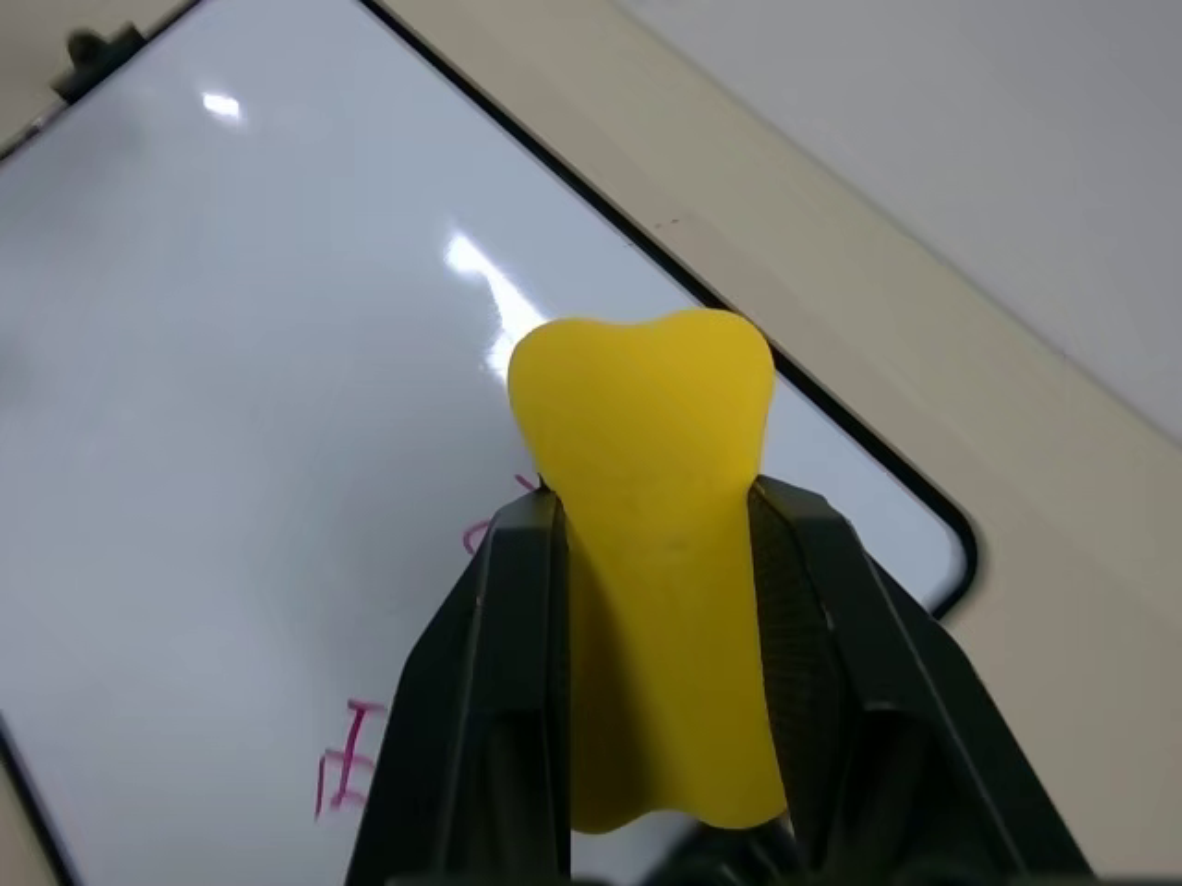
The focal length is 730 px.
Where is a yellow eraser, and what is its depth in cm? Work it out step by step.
Pixel: (641, 416)
Edge pixels: (639, 323), (652, 808)
Size in pixels = sqrt((652 - 639)**2 + (808 - 323)**2) = 485 px
Actual size ~ 6.3 cm
Depth = focal length * actual size / size in pixels = 730 * 6.3 / 485 = 9.5 cm
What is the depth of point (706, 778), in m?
0.092
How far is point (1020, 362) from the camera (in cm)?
18.7
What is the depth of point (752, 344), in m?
0.100
